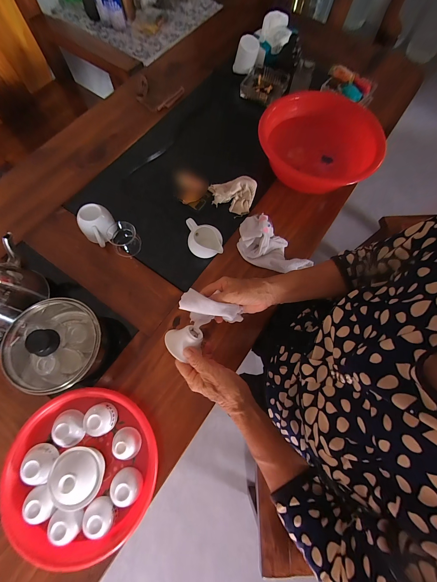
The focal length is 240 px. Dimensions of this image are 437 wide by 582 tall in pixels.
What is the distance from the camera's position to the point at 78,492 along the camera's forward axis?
382mm

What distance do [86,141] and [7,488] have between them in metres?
0.786

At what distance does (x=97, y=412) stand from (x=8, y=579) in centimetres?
28.2

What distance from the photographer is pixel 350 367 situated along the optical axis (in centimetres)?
24.8

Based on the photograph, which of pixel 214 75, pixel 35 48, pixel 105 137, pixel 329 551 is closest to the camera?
pixel 329 551

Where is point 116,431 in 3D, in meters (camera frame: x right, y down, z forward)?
(-0.193, 0.267, 0.450)

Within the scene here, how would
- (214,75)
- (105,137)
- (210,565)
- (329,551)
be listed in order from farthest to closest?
(210,565) > (214,75) > (105,137) > (329,551)

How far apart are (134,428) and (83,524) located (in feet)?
0.508

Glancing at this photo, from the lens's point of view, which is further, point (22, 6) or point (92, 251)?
point (22, 6)

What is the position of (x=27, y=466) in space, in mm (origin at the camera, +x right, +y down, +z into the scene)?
(-323, 296, 400)

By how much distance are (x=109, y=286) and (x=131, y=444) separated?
0.321 m

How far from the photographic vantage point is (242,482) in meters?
1.018

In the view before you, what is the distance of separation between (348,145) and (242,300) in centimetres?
57.9

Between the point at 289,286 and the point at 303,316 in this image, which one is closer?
the point at 289,286

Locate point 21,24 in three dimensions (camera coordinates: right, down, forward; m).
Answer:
(-0.844, -1.142, 1.018)

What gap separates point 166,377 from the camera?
489 mm

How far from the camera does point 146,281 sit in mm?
546

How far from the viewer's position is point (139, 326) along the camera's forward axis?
518mm

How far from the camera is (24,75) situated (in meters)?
1.188

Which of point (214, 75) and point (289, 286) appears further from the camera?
point (214, 75)

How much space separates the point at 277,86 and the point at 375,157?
0.390 meters

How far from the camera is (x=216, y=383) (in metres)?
0.327

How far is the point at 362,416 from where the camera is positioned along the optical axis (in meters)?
0.241
